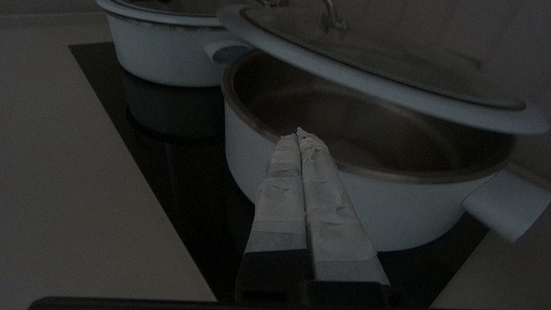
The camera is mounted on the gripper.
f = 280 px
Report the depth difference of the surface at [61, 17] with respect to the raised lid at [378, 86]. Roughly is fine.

529 millimeters

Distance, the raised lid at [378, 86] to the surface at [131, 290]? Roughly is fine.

245 millimeters

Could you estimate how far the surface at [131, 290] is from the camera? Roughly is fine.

221 millimeters

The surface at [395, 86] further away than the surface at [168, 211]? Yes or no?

no

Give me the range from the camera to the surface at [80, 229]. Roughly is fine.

259 millimeters

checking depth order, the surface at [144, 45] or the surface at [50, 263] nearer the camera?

the surface at [50, 263]

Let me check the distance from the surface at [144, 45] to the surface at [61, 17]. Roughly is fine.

461 millimeters

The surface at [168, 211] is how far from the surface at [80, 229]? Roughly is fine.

80 millimeters

